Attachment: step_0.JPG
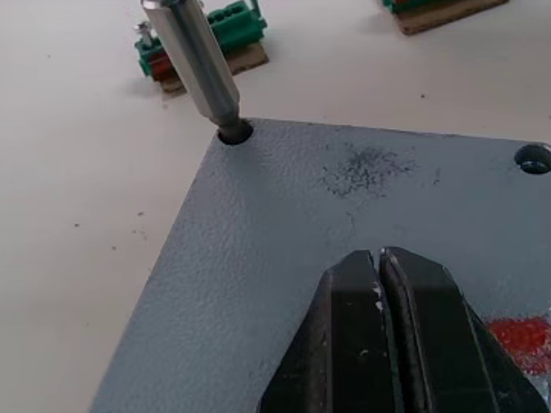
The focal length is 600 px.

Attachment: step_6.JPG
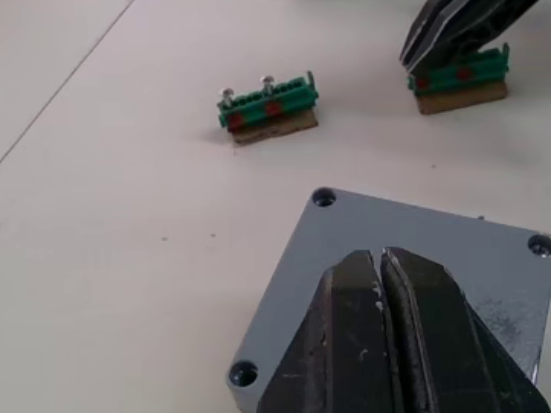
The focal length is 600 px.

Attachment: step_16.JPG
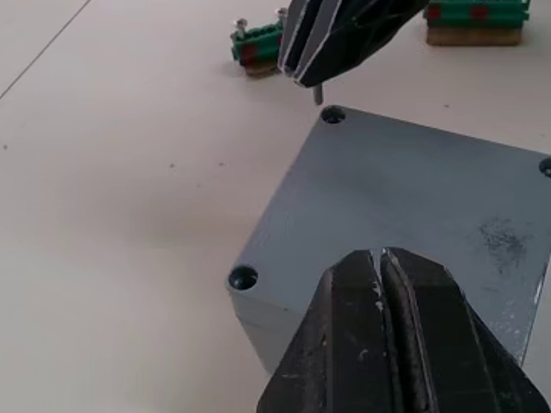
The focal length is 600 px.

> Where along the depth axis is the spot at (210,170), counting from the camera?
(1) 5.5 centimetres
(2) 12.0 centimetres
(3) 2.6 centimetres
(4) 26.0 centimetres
(4) 26.0 centimetres
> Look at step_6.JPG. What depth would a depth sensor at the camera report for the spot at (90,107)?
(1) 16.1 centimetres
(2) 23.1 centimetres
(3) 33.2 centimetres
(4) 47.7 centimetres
(3) 33.2 centimetres
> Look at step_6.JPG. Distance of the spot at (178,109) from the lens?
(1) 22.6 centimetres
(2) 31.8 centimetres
(2) 31.8 centimetres
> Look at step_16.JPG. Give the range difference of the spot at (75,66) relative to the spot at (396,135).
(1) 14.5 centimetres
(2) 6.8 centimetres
(1) 14.5 centimetres
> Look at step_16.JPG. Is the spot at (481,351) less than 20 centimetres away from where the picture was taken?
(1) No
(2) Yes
(2) Yes
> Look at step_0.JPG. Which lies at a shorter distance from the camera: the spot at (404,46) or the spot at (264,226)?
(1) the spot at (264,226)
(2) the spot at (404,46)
(1) the spot at (264,226)
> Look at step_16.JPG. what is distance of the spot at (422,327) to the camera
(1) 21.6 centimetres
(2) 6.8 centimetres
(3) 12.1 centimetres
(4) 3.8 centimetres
(2) 6.8 centimetres
